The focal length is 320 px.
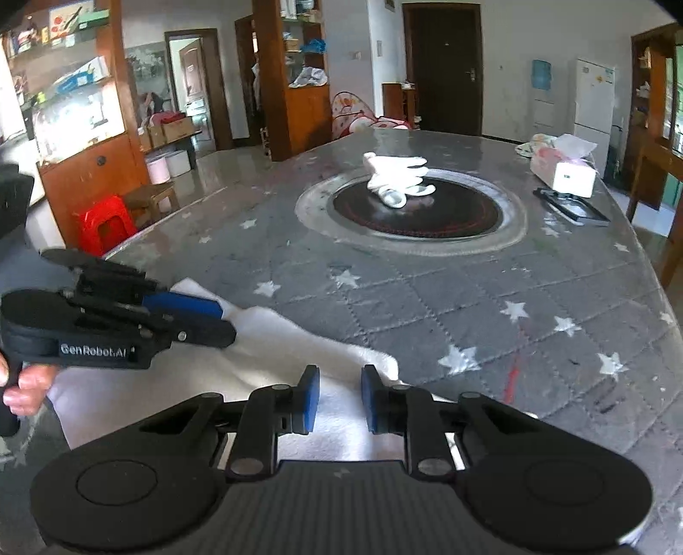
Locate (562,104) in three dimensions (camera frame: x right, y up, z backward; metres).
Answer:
(2.702, 2.176, -2.784)

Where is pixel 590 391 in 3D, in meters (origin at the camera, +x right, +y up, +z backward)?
(0.167, -0.073, -0.155)

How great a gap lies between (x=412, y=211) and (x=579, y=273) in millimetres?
219

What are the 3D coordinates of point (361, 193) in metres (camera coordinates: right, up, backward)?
(0.030, 0.124, -0.456)

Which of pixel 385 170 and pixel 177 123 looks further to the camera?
pixel 177 123

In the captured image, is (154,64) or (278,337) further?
(154,64)

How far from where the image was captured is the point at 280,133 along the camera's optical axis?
3.190 m

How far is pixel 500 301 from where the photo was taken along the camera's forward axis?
0.237 meters

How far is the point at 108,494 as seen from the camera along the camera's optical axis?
1.40 inches

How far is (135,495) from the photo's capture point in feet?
0.125

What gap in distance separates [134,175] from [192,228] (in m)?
1.934

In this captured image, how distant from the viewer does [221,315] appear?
227 millimetres

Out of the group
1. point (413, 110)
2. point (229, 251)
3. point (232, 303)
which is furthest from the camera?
point (413, 110)

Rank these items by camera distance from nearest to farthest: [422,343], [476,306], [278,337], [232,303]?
1. [278,337]
2. [422,343]
3. [476,306]
4. [232,303]

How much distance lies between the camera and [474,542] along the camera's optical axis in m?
0.032

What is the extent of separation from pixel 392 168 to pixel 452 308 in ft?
0.952

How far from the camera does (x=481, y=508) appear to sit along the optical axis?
0.039 metres

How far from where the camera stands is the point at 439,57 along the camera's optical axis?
3451 millimetres

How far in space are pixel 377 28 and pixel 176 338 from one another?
4.123 metres

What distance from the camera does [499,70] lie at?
3.088m

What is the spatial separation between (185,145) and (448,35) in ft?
12.402

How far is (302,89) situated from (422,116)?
1847 millimetres

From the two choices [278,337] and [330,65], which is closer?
[278,337]
